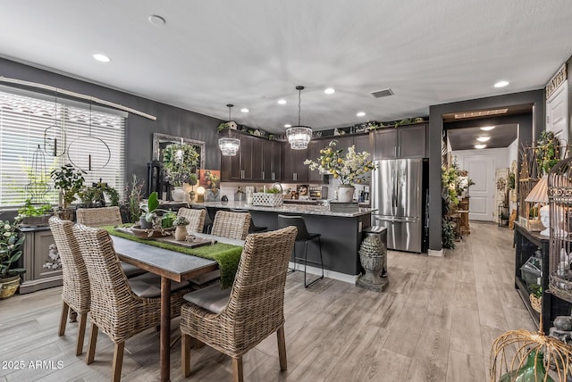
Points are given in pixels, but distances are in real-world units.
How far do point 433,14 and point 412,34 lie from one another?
11.3 inches

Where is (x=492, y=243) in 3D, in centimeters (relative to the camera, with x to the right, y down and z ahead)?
(461, 117, 604)

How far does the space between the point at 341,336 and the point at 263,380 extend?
32.2 inches

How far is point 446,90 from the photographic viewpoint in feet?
13.3

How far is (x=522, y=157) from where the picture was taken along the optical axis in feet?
11.9

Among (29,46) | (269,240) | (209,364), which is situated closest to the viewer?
(269,240)

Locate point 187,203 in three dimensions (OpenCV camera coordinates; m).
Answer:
(-1.70, 0.22, 4.66)

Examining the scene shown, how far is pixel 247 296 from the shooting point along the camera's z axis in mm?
1508

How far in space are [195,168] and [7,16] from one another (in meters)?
3.16

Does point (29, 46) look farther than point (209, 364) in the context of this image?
Yes

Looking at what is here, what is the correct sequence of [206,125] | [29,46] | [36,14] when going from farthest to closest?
1. [206,125]
2. [29,46]
3. [36,14]

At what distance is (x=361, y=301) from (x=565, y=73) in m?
3.49

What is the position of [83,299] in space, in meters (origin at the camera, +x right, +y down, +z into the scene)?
(-1.45, 0.78, 1.94)

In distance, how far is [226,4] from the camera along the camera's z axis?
219cm

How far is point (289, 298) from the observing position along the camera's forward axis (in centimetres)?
304

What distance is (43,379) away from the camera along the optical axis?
1.74 m

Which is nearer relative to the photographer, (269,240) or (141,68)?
(269,240)

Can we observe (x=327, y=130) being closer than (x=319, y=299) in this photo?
No

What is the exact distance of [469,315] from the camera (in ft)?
8.71

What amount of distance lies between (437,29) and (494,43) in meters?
0.72

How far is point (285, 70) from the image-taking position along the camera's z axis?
3.38 meters

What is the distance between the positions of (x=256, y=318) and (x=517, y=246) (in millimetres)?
3468

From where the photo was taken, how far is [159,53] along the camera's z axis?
9.88 ft
